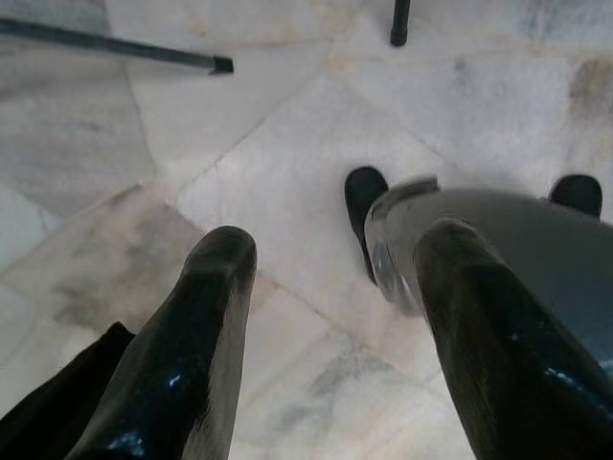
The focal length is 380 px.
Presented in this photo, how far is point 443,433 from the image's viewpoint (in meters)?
0.640

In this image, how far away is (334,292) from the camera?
0.618 m

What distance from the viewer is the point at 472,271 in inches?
3.01

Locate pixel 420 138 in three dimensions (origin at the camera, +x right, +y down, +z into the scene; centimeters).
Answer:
(16.8, -13.9, 57.7)

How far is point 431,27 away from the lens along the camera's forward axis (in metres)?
0.551

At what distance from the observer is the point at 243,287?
83 mm

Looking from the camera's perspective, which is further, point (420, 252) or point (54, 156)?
point (54, 156)

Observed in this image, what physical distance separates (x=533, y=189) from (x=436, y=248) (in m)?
0.579

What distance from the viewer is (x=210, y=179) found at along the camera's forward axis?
603 mm

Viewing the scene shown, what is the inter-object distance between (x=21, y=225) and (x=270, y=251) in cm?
41.9

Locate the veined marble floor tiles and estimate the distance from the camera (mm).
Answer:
[286, 162], 594 mm

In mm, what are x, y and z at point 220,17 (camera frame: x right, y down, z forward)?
(-127, -312, 561)

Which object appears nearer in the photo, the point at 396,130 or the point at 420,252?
the point at 420,252

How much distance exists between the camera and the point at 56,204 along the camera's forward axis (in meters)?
0.625

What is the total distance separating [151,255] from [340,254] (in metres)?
0.307

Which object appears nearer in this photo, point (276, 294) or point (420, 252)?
point (420, 252)

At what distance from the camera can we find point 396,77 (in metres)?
0.565

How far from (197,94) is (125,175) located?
172 mm
